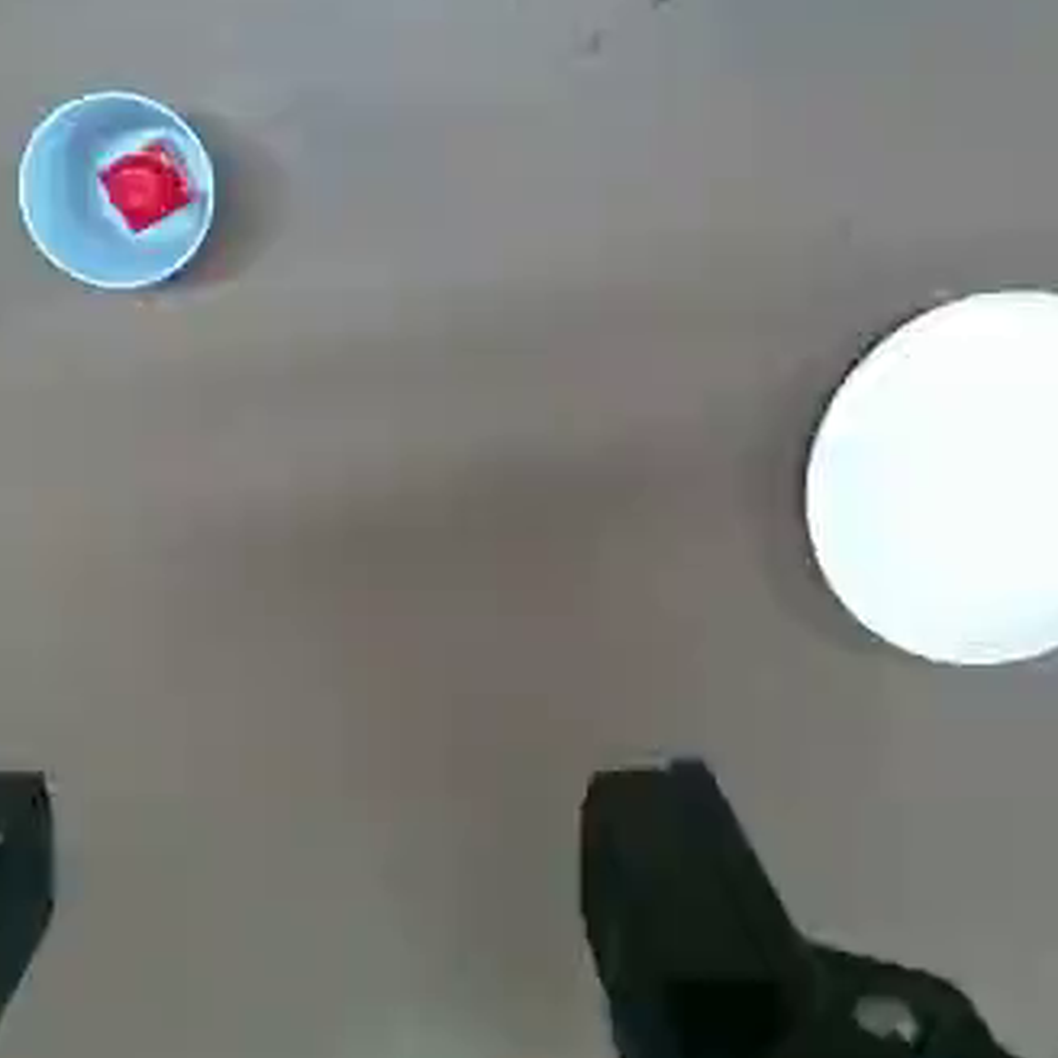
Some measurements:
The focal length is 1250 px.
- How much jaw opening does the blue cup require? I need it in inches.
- The blue cup: about 3.1 in.
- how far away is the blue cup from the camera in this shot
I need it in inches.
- The depth is 20.8 in.
